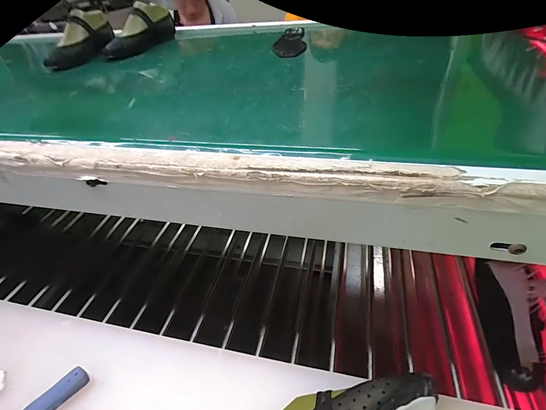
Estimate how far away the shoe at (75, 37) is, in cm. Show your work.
Opposite edges: (98, 9), (65, 70)
Physical size parallel to the image plane: about 17.8 cm
Size in the image = sqrt((98 - 65)^2 + (70 - 9)^2) = 69 px
Focal length: about 310 px
Depth = focal length * physical size / size in the image = 310 * 17.8 / 69 = 80.0 cm
